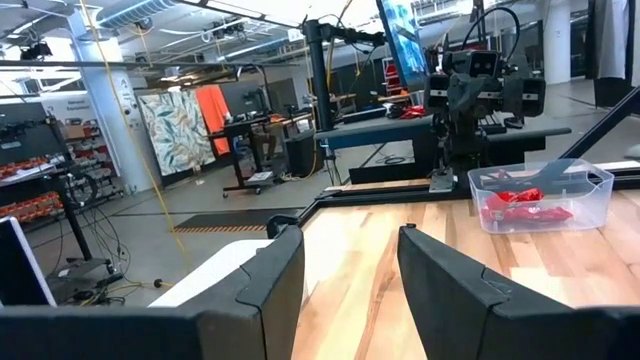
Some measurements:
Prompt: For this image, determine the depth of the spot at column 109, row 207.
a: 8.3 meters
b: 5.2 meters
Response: b

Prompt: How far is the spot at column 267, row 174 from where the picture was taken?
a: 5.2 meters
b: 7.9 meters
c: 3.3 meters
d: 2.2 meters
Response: a

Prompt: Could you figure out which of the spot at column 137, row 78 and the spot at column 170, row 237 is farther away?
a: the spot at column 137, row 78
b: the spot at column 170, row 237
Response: a

